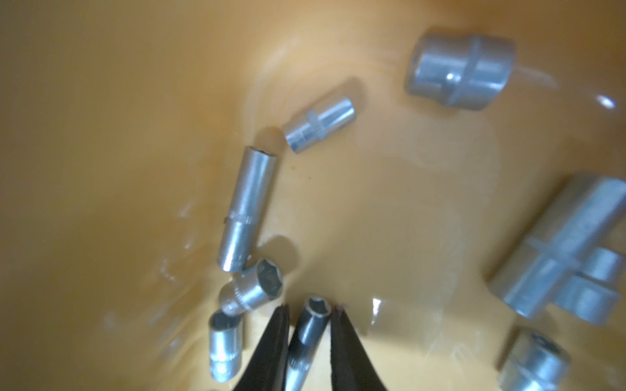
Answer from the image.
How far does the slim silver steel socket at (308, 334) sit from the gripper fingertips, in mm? Close to 6 mm.
